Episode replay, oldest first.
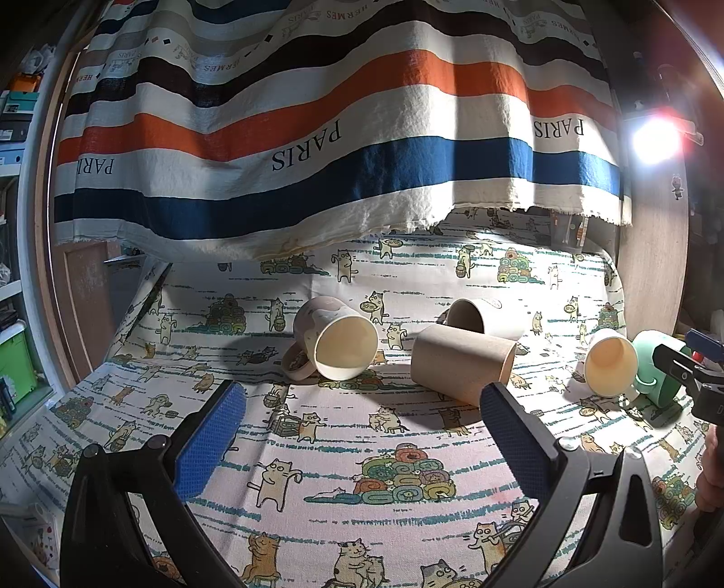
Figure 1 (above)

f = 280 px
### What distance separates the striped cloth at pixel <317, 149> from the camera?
Around 338 millimeters

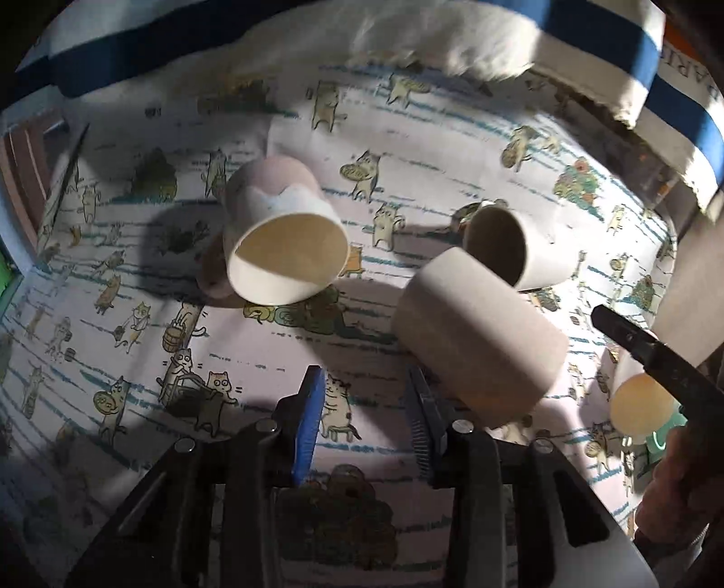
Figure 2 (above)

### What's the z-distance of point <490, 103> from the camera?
Around 208 millimeters

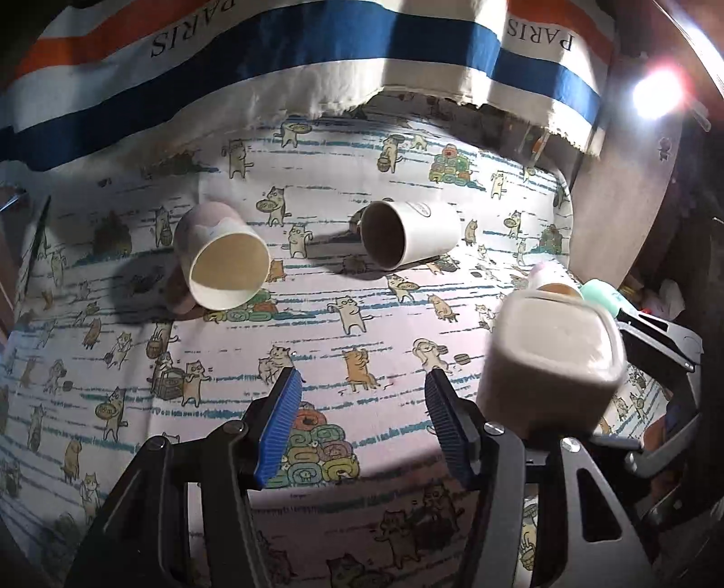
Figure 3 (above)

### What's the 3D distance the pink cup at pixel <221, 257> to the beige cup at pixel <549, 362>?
Around 276 millimeters

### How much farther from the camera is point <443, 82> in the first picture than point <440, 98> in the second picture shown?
102 millimeters

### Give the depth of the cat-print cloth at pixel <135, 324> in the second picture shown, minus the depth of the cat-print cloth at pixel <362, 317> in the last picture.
-104 millimeters

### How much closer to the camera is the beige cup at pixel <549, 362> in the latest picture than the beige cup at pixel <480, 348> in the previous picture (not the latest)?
56 millimeters

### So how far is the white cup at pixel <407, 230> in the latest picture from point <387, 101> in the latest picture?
Around 304 millimeters

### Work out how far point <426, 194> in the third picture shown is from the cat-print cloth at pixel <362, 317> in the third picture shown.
Around 222 millimeters

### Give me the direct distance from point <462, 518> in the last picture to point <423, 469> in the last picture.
Around 49 millimeters

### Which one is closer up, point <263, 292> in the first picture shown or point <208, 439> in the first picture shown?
Point <208, 439> in the first picture shown

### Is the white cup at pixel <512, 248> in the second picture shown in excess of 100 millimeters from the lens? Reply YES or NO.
YES

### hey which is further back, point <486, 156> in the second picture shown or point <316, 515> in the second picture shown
Point <486, 156> in the second picture shown

